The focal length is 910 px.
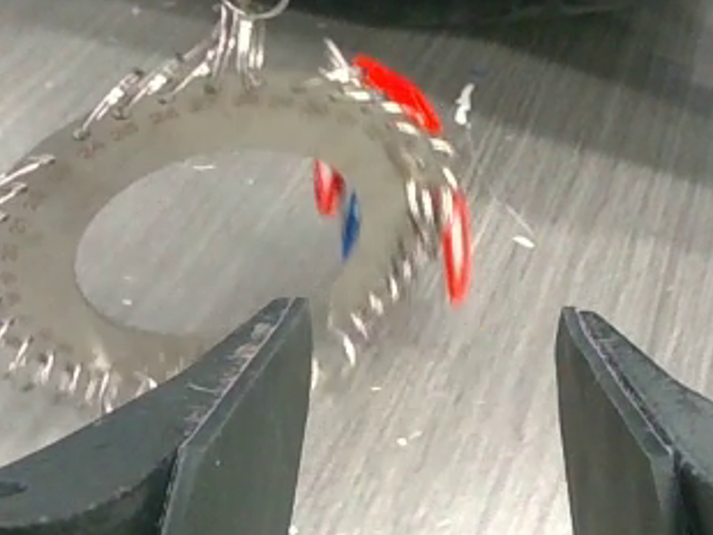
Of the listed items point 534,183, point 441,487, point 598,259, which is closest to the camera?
point 441,487

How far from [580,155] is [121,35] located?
0.779 feet

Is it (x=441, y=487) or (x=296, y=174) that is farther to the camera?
(x=296, y=174)

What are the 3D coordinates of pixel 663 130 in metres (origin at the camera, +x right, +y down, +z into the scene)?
(0.154, -0.069, 0.439)

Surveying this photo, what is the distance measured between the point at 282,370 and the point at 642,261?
0.972 feet

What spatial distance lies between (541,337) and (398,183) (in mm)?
127

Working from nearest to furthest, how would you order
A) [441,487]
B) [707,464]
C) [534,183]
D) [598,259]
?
[707,464] < [441,487] < [598,259] < [534,183]

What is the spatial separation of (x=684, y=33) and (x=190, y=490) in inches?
19.09

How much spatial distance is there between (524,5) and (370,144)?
0.22 metres

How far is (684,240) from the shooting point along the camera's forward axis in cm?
39.3

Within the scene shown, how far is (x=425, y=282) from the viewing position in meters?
0.37

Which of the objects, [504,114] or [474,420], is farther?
[504,114]

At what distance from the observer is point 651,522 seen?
0.245ft

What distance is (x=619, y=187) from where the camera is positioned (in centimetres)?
41.2

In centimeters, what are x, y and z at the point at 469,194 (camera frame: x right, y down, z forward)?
(5.1, -3.3, 40.5)

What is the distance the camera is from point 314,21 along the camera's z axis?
479 mm

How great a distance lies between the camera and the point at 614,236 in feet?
1.29

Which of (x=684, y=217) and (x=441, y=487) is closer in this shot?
(x=441, y=487)

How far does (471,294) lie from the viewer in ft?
1.21

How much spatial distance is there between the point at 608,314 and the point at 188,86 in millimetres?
210

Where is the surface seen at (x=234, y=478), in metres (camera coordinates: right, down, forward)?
(-0.012, 0.021, 0.093)

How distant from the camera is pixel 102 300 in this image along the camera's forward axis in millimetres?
359

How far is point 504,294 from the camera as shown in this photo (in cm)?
36.9
